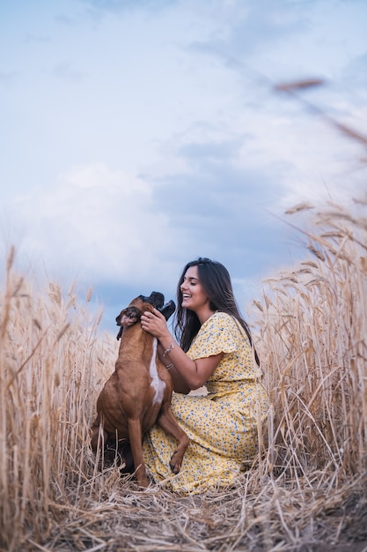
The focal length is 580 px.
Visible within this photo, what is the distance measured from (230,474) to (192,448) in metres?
0.32

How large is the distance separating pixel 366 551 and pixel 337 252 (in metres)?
1.31

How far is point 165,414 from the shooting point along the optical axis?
12.9ft

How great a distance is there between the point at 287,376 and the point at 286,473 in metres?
0.74

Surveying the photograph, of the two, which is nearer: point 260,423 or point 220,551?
point 220,551

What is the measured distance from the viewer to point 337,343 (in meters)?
3.25

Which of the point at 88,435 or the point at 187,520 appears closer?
the point at 187,520

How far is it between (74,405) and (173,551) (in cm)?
145

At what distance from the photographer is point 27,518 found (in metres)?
2.55

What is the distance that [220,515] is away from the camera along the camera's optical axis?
10.0ft

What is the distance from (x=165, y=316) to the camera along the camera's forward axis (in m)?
4.21

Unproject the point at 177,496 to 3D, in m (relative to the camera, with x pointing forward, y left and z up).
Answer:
(3.67, 0.04, -1.39)

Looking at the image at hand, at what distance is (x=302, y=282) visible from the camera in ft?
13.2

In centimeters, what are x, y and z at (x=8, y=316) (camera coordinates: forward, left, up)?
(241, 73, -17)

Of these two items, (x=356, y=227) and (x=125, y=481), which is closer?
(x=356, y=227)

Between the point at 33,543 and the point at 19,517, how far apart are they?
4.8 inches

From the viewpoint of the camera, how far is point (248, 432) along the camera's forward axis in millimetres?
3924

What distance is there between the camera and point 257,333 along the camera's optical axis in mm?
5891

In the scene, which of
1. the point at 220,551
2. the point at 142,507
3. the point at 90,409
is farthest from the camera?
the point at 90,409

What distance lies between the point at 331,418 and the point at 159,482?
116 cm

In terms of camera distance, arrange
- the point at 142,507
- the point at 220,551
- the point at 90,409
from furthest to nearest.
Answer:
1. the point at 90,409
2. the point at 142,507
3. the point at 220,551

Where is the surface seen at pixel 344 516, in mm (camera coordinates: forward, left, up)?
(2596, -722, -1075)

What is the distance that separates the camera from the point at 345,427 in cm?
300
